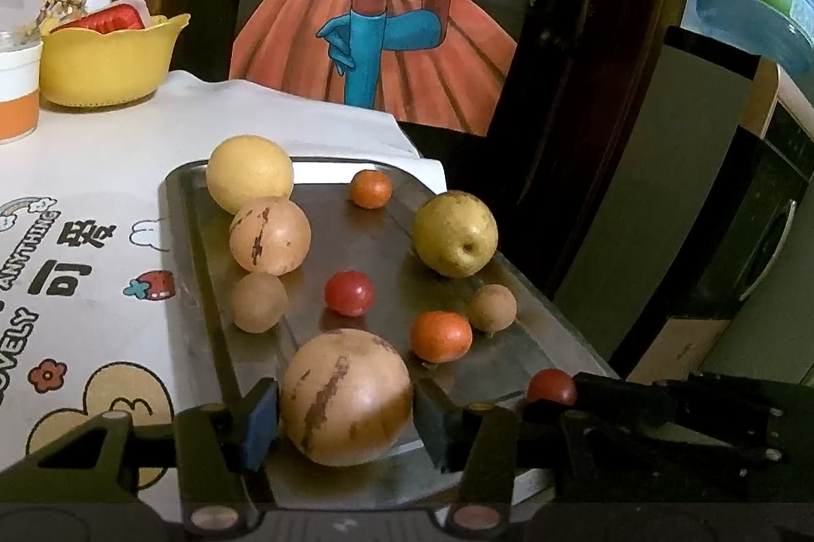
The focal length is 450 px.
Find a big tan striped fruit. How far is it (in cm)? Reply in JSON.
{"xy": [345, 395], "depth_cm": 14.3}
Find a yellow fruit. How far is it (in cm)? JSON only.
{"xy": [250, 174], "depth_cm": 26.6}
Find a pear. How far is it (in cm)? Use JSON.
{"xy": [455, 234], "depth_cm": 24.9}
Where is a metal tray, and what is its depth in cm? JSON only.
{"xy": [198, 248], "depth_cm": 24.7}
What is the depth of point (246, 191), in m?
0.27
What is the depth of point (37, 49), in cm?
30.9
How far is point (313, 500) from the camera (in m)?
0.14
